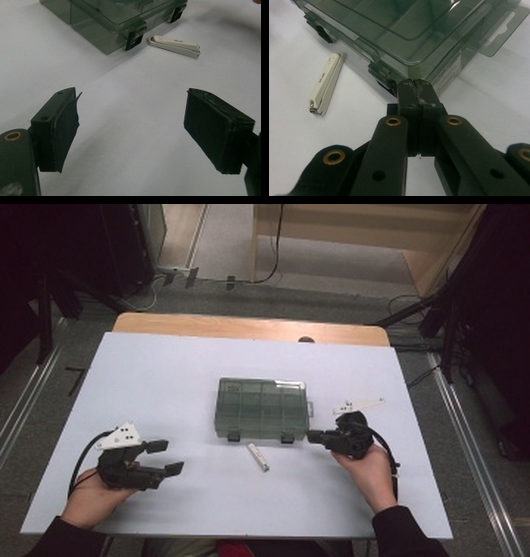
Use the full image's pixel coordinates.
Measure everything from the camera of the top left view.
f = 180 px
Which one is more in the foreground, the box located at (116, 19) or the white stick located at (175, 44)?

the box

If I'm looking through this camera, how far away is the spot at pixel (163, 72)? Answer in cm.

approx. 21.8cm

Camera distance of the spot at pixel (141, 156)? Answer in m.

approx. 0.149m

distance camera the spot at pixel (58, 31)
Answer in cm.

approx. 20.1cm

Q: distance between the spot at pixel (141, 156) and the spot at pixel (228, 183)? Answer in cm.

approx. 8.1cm

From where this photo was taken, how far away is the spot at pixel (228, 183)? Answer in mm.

approx. 162mm

